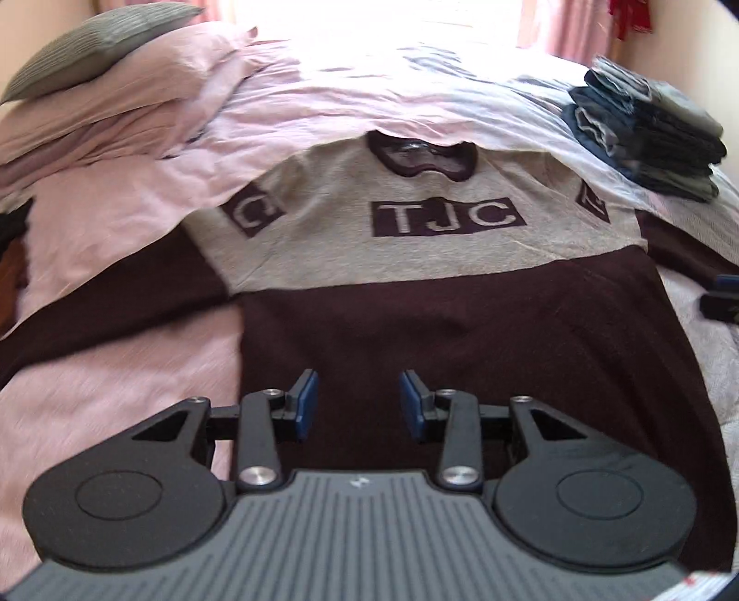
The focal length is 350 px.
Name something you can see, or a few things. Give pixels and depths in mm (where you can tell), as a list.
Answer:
- grey cushion [93, 41]
- large sweater [462, 333]: 214 mm

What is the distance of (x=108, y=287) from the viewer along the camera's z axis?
270mm

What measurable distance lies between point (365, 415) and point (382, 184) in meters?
0.26

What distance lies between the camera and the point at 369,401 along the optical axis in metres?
0.19

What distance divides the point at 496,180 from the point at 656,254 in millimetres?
207

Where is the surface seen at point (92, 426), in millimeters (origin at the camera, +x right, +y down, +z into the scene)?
(-196, 95, 184)

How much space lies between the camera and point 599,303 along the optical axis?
8.65 inches

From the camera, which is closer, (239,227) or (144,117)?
(239,227)

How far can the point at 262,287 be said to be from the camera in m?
0.27

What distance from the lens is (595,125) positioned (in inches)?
17.76

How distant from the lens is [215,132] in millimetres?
485

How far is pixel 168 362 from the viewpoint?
0.23 metres

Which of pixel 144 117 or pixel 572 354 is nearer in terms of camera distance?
pixel 572 354

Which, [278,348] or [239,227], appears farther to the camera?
[239,227]

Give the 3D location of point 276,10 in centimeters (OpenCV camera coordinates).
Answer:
(-37.8, -129.0, 113.0)

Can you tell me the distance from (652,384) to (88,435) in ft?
1.32

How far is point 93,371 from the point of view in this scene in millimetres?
216

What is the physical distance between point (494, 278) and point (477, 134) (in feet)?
0.95
